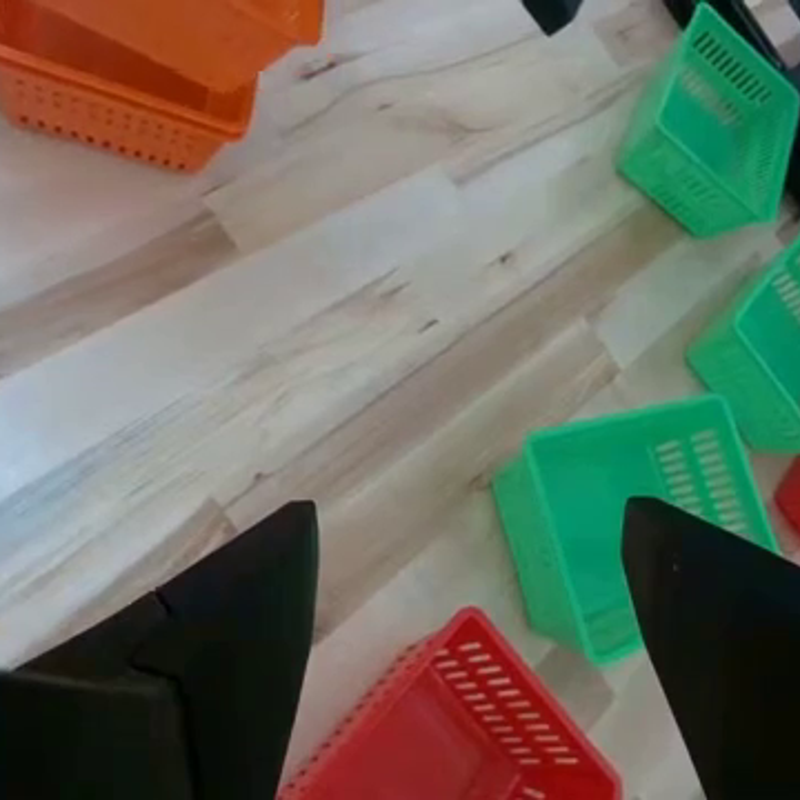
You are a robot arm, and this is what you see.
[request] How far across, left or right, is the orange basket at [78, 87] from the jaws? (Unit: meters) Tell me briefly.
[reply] For the orange basket at [78, 87]: 0.148 metres to the left.
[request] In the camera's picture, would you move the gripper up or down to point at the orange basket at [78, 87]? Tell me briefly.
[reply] Direction: up.
